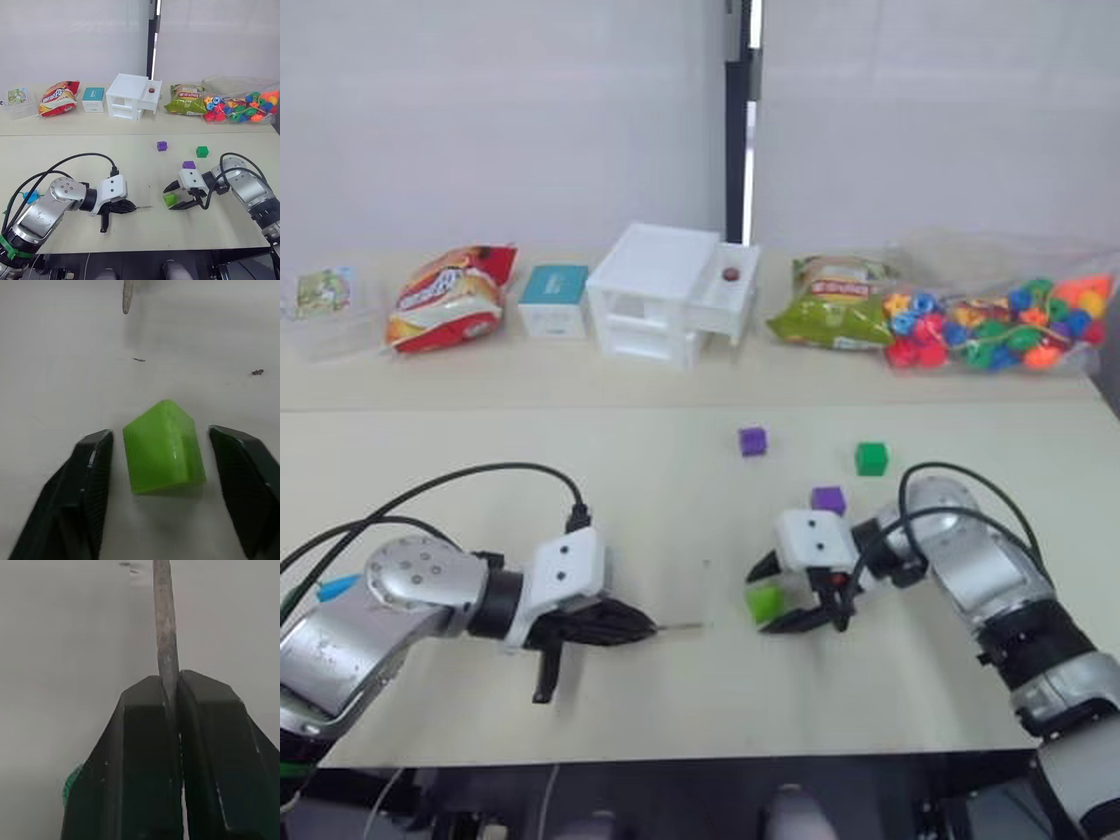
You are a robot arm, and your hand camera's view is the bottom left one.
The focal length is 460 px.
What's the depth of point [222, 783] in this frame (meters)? It's roughly 0.065 m from the lens.
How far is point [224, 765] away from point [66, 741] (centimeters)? ~5.8 cm
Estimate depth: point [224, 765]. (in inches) About 2.7 in from the camera.
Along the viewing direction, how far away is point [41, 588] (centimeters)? About 13.3 cm.
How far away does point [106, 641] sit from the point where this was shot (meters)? I'd estimate 0.127 m.
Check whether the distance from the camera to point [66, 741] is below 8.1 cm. Nope
